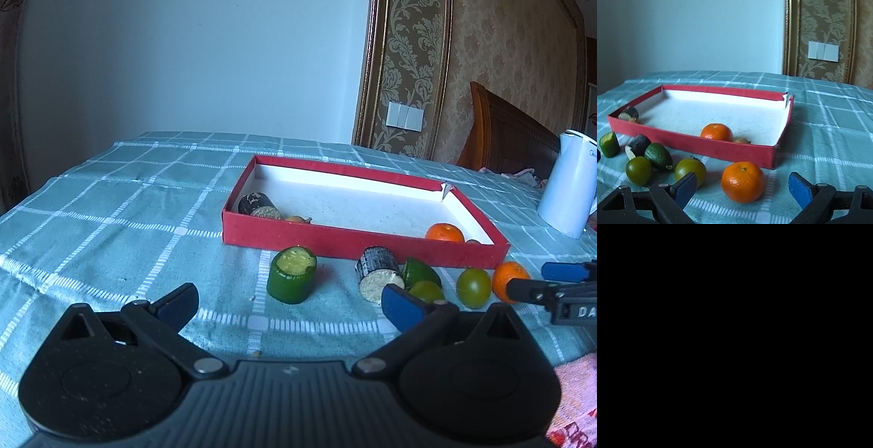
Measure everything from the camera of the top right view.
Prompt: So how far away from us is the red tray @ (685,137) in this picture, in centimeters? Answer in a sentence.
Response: The red tray @ (685,137) appears at a camera distance of 23 cm.

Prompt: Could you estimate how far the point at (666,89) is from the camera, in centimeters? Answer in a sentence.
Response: The point at (666,89) sits 44 cm from the camera.

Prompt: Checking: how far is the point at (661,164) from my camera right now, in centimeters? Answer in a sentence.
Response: Seen from the camera, the point at (661,164) lies at a depth of 20 cm.

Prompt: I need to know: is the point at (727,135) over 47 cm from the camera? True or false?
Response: false

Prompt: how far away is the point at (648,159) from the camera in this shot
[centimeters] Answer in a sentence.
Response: From the viewpoint of this photo, the point at (648,159) is 20 cm away.

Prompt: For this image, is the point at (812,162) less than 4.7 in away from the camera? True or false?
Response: false

